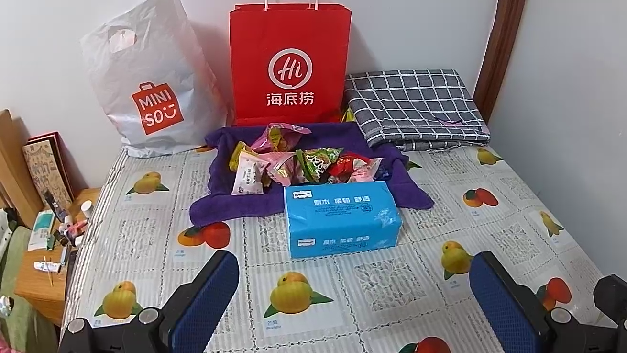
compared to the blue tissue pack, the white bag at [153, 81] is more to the left in this shot.
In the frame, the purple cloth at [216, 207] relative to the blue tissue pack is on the left.
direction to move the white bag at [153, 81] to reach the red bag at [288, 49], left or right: right
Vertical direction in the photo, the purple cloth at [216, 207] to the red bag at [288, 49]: up.
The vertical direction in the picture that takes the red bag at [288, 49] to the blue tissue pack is down.
